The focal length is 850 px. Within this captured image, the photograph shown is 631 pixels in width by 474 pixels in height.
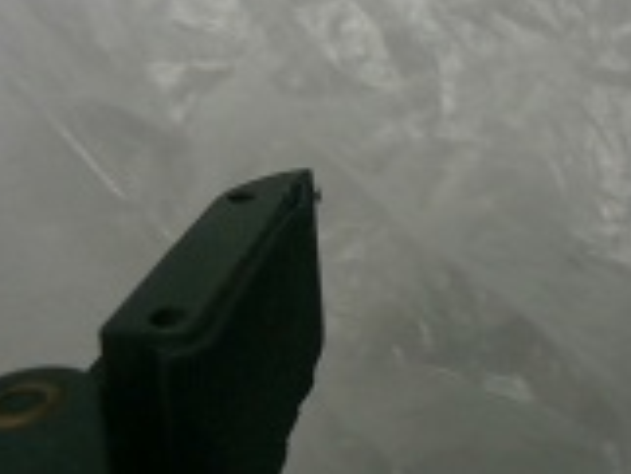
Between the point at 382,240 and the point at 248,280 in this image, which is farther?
the point at 382,240

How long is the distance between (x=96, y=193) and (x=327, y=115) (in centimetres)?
3.9

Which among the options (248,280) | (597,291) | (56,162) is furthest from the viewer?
(56,162)

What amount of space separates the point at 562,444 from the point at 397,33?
0.230 ft

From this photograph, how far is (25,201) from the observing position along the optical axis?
0.148m

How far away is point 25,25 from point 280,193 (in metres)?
0.080

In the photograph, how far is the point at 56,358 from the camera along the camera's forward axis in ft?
0.466

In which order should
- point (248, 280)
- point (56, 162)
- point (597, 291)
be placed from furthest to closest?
point (56, 162)
point (597, 291)
point (248, 280)

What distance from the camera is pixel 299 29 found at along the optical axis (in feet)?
0.468

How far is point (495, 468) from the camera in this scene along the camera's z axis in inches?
4.91

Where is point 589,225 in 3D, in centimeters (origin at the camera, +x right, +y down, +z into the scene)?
(4.2, -0.2, 12.8)

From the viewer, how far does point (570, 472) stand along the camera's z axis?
12.2 cm

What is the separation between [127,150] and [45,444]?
8.4 cm

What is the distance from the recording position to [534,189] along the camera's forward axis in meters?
0.130

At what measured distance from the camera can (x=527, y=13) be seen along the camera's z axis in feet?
0.443

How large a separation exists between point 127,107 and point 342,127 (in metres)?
0.036

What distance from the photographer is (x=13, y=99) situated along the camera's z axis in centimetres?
15.1

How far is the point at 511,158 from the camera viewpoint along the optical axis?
13.2 cm

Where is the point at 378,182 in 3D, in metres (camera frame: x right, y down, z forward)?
(0.010, -0.009, 0.136)

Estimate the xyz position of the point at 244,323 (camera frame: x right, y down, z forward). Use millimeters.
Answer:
(-6, 8, 79)

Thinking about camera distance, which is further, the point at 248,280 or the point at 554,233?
the point at 554,233

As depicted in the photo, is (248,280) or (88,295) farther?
(88,295)

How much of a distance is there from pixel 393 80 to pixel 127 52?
0.045m
